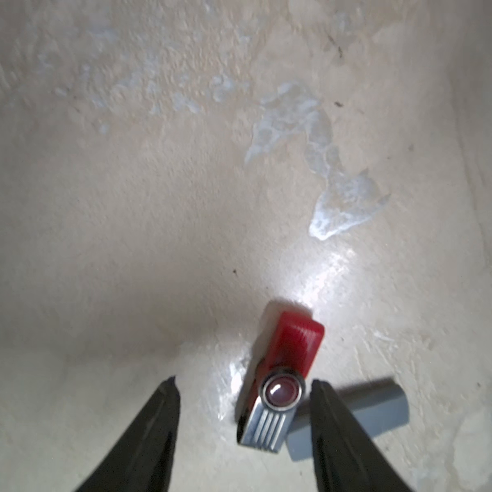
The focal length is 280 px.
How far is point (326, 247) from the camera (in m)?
0.105
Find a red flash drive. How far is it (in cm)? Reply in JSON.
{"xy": [277, 392], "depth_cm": 10.3}
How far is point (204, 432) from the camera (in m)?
0.109
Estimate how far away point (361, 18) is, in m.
0.092
